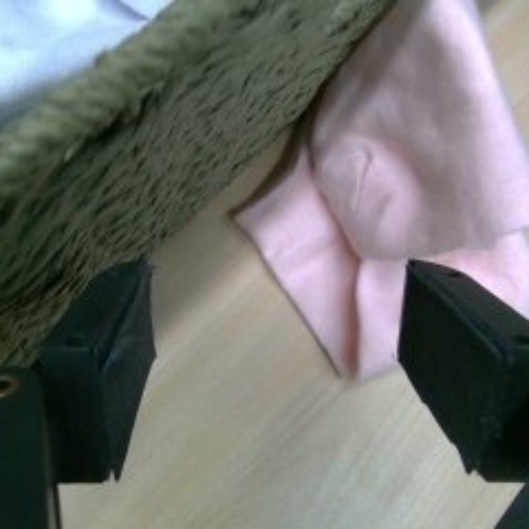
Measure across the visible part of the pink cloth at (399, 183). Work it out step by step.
Physical size ~ 9.3 cm
Opposite edges: (254, 240), (521, 137)
Apparent size = sqrt((521 - 254)**2 + (240 - 137)**2) = 286 px
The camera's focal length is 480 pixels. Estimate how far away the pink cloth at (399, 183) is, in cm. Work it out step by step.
Distance = focal length * physical size / apparent size = 480 * 9.3 / 286 = 15.6 cm
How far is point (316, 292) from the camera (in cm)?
18.7
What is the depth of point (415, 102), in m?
0.154
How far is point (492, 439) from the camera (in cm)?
7.2
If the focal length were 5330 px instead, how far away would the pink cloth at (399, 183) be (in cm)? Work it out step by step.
Distance = focal length * physical size / apparent size = 5330 * 9.3 / 286 = 173.3 cm
